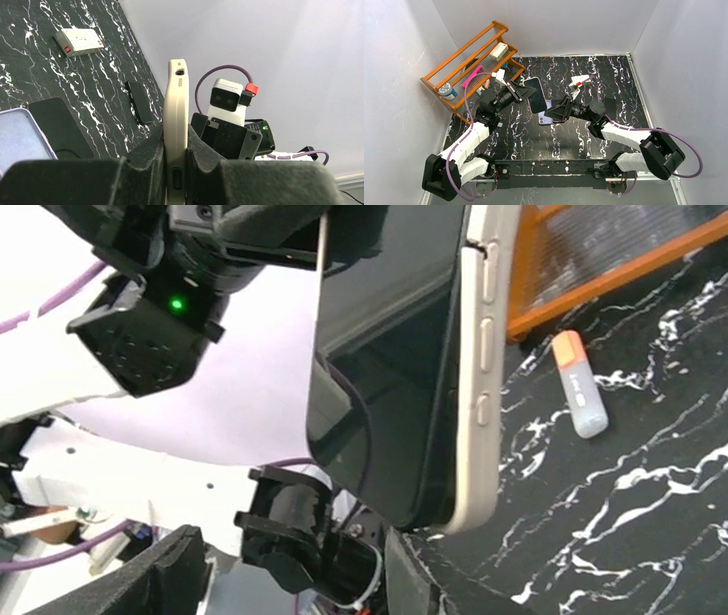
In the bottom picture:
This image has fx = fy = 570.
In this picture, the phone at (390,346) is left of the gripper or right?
Right

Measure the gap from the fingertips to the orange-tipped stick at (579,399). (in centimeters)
35.7 centimetres

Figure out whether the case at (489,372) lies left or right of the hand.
Right

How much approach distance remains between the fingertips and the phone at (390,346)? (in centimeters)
2.8 centimetres

